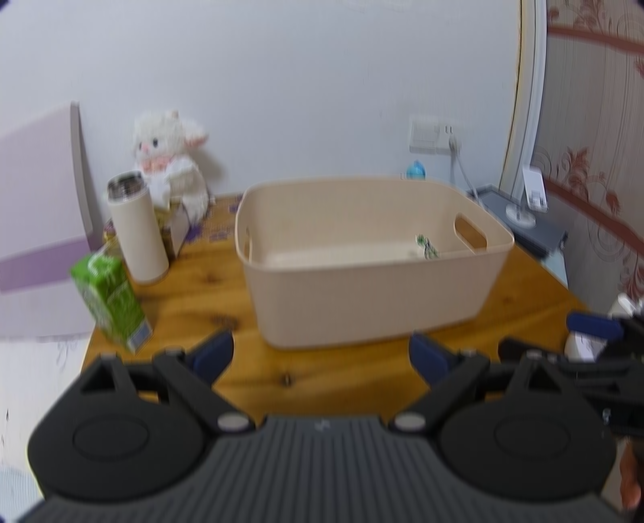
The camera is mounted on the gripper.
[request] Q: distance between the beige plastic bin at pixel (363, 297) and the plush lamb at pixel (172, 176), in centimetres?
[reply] Around 41 centimetres
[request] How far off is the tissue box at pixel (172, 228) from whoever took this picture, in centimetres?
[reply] Around 44 centimetres
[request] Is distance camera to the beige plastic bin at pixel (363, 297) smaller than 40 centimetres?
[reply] Yes
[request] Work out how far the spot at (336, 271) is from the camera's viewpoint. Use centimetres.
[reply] Around 24 centimetres
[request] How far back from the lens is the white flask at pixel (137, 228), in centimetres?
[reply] Around 36 centimetres
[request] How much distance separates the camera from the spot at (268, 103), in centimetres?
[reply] Around 58 centimetres
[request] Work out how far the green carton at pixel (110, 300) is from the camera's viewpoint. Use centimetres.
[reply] Around 25 centimetres
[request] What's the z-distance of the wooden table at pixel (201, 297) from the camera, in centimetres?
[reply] Around 38 centimetres
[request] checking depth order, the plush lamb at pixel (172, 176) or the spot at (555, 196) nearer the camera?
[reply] The plush lamb at pixel (172, 176)
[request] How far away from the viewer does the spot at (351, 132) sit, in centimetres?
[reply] Around 67 centimetres
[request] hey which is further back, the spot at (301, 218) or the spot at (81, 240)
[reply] The spot at (81, 240)
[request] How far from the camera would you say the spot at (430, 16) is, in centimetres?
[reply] Around 53 centimetres
